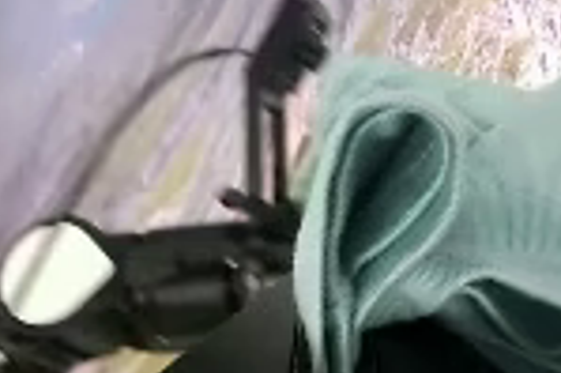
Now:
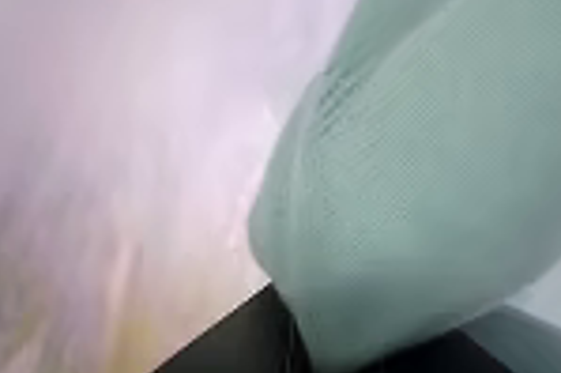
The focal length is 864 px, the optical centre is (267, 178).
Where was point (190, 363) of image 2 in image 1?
on the gripper
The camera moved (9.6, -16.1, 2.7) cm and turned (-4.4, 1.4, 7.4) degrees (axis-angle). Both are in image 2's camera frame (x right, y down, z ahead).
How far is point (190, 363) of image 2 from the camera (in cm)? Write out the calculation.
Same point in image 1: it moves with the camera, so can't triangulate
Depth by eye ≈ 12.6 cm
